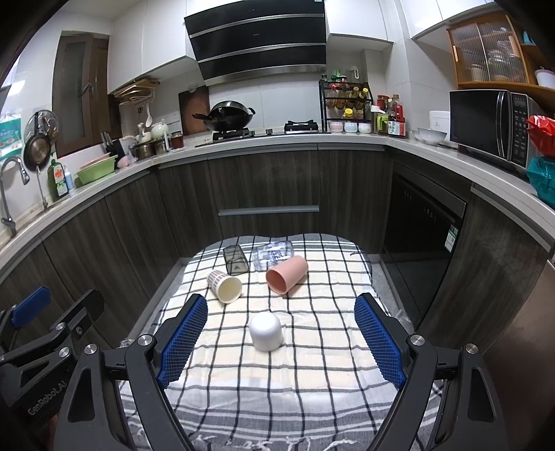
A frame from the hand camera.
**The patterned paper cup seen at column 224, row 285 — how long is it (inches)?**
approx. 4.1in

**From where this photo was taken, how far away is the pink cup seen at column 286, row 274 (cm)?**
approx. 52.4cm

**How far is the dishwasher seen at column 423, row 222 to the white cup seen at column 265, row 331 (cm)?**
approx. 71.9cm

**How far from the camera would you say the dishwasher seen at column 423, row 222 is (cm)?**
approx. 70.8cm

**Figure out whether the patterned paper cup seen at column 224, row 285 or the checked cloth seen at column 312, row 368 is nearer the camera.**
the checked cloth

